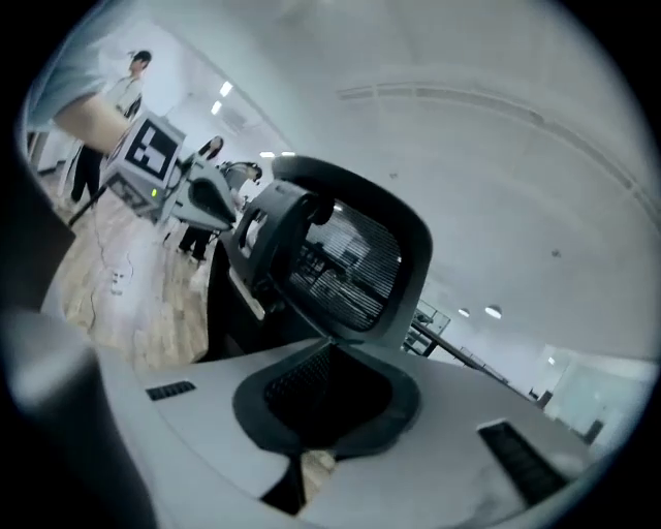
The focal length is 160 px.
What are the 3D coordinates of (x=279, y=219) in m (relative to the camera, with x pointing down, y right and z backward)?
(-0.040, -0.051, -0.144)

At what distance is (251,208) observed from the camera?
0.543 ft

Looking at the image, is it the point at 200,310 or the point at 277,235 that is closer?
the point at 277,235

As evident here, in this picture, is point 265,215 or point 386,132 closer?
point 265,215

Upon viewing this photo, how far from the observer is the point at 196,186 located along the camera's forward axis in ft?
0.605

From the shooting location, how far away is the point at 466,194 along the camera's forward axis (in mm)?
2063

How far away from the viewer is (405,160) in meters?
2.258

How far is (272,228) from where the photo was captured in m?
0.146

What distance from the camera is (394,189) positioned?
9.577 feet

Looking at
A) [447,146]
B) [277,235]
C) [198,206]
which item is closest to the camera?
[277,235]

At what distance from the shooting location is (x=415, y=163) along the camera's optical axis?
2197 millimetres

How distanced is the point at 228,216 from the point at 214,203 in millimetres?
33

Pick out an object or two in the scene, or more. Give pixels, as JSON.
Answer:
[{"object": "chair", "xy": [340, 258]}]

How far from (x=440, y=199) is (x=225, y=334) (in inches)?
135.71

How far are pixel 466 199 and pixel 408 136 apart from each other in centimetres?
147.5

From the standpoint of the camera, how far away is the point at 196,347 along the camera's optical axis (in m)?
0.830

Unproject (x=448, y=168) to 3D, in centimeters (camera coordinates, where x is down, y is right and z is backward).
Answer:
(-147.2, 186.0, -192.4)

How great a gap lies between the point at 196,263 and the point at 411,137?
3575 mm
